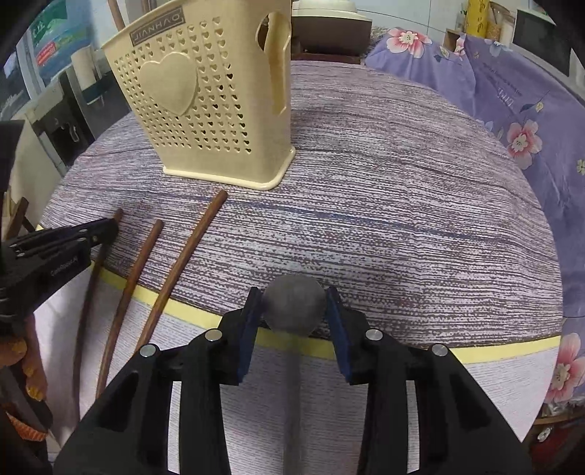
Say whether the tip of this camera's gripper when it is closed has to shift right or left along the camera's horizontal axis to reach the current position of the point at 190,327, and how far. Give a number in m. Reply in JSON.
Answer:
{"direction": "left", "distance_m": 0.065}

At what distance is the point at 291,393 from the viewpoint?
10.0 centimetres

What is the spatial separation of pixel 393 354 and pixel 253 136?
0.470ft

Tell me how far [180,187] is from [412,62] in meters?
0.67

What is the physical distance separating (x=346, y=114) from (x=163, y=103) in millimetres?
206

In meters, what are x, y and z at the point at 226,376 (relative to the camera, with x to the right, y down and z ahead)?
(-0.023, 0.048, 0.064)

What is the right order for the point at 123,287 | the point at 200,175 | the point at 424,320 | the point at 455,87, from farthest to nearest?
the point at 455,87 > the point at 200,175 > the point at 123,287 > the point at 424,320

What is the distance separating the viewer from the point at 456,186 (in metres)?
0.17

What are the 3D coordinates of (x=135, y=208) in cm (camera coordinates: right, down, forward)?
(-15.4, -2.6, 18.0)

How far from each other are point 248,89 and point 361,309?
143 millimetres

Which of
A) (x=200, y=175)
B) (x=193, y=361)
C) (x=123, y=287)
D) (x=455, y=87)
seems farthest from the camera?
(x=455, y=87)

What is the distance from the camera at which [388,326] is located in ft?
0.38

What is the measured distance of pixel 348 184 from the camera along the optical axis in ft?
0.58

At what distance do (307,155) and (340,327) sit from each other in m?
0.16

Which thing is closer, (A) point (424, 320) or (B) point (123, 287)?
(A) point (424, 320)

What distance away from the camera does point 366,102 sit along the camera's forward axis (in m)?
0.27

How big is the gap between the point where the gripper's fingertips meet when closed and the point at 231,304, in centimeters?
3.9

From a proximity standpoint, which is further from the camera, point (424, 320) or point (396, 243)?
point (396, 243)

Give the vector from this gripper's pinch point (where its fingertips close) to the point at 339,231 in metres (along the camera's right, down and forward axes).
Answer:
(0.031, -0.039, 0.024)

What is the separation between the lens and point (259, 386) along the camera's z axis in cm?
10.2

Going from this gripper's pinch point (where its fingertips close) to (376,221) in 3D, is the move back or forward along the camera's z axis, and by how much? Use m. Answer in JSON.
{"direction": "forward", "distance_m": 0.027}

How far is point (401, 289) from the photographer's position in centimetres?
12.7

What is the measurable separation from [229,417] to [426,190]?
8.75 inches

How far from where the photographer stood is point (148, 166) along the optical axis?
216 mm

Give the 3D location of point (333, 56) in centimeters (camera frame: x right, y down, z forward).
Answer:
(11.7, -51.7, 49.0)

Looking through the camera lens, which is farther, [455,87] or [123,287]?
[455,87]

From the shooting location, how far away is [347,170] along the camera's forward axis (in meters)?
0.19
